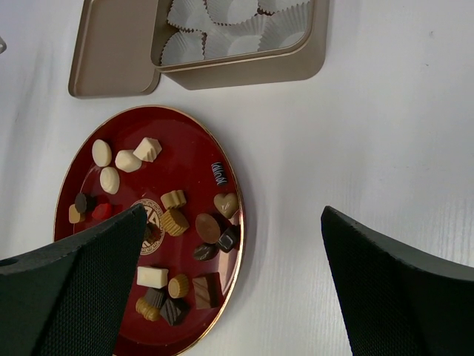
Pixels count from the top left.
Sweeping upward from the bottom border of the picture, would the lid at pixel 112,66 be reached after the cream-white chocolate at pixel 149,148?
yes

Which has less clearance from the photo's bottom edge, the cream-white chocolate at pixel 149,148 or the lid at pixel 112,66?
the cream-white chocolate

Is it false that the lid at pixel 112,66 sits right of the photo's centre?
yes

